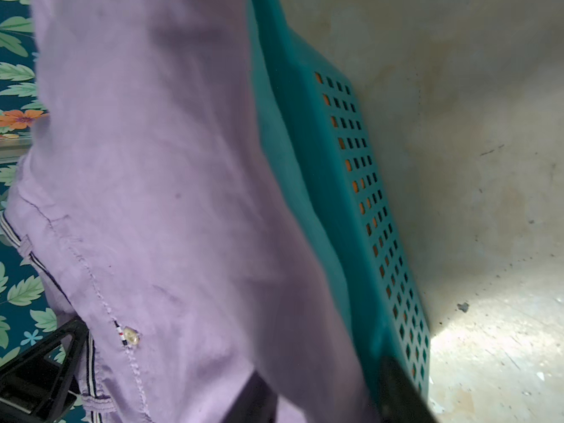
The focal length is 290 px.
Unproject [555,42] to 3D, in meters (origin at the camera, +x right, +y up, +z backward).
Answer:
(0.125, 0.072, -0.117)

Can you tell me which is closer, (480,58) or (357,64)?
(480,58)

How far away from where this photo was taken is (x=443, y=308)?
7.11 inches

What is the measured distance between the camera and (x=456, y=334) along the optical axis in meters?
0.178

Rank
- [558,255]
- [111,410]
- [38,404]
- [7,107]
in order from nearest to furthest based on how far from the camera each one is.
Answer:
[558,255] → [38,404] → [111,410] → [7,107]

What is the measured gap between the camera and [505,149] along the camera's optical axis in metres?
0.139

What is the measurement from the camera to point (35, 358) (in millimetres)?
284

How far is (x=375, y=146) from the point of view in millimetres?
188

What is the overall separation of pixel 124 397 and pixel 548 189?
1.208ft

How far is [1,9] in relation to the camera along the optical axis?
1.183ft

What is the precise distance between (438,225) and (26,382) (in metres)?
0.356

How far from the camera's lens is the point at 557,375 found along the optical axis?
144 mm

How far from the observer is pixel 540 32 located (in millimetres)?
120

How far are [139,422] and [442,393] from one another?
277mm

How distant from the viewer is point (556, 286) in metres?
0.136

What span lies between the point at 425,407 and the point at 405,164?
0.139m

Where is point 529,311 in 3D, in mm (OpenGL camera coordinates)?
(141, -53, -147)

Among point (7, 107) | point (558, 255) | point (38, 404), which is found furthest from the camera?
point (7, 107)

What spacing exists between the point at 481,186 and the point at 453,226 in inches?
1.08

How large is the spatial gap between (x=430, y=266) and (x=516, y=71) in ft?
0.367

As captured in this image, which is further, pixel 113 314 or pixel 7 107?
pixel 7 107

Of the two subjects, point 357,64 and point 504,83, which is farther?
point 357,64

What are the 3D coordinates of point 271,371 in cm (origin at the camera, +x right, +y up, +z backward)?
(-0.2, -3.9, -7.4)
